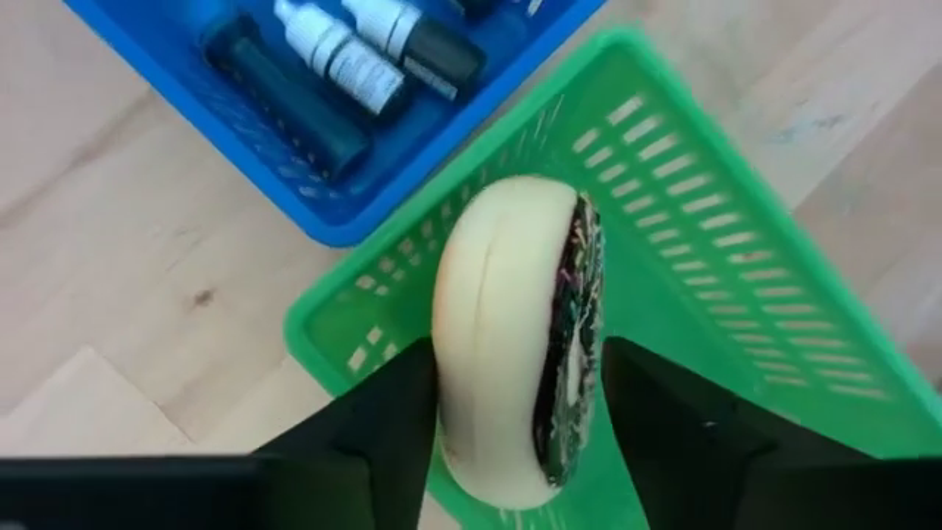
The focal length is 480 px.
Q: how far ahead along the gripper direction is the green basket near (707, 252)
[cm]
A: 4.6 centimeters
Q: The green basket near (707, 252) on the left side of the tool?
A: nope
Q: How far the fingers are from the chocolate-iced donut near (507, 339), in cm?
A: 2.3 centimeters
